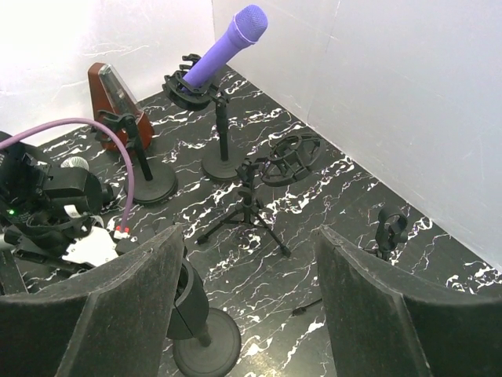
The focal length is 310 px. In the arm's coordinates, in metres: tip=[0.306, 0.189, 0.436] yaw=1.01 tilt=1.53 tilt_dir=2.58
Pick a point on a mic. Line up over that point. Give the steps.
Mic: pixel (248, 25)
Going straight down, the gripper lands at: (243, 368)
Gap right in the image ≈ -0.002 m
Gap up in the image ≈ 0.383 m
Image right, in the arm's axes = (cos(yaw), sin(yaw)) = (cos(1.01), sin(1.01)) = (0.532, 0.847)
Image up, in the arm's axes = (-sin(yaw), cos(yaw)) = (-0.847, 0.532)
Move = gap right * image right + gap up * image up = -0.002 * (0.532, 0.847) + 0.383 * (-0.847, 0.532) = (-0.325, 0.202) m
New position = tip + move = (0.306, 0.189) + (-0.325, 0.202) = (-0.019, 0.391) m
Length of the move = sqrt((-0.325)^2 + 0.202^2) = 0.383 m
Lined up before moving (within 0.02 m)? 0.383 >= 0.02, so no
